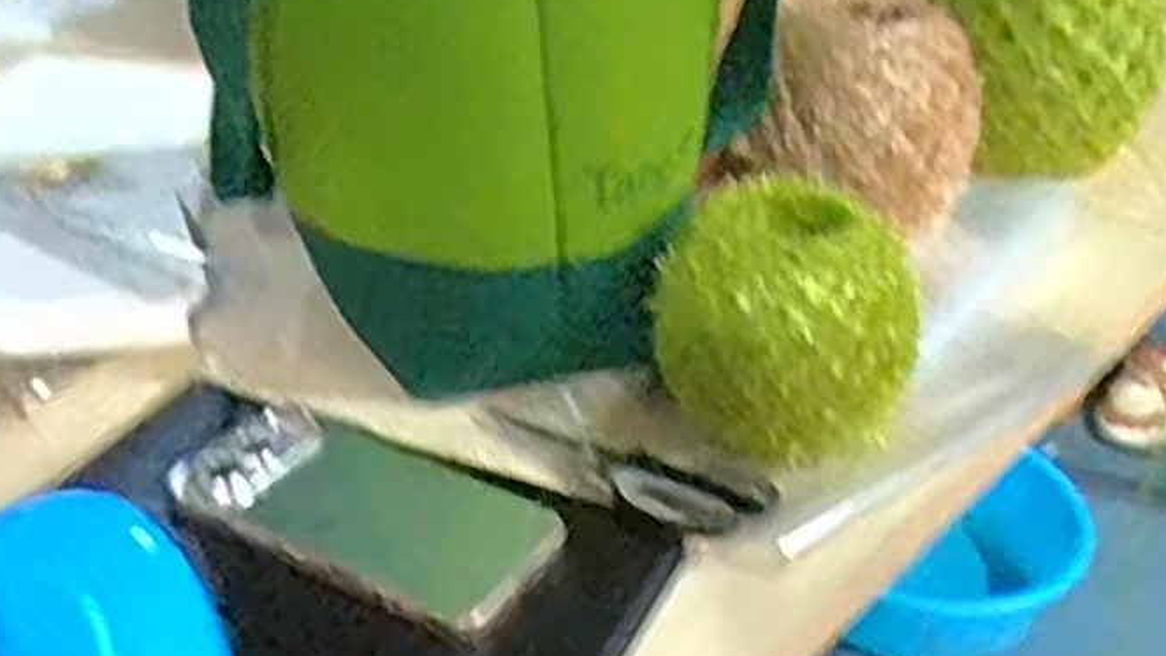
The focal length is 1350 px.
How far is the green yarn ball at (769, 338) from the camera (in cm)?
64.7
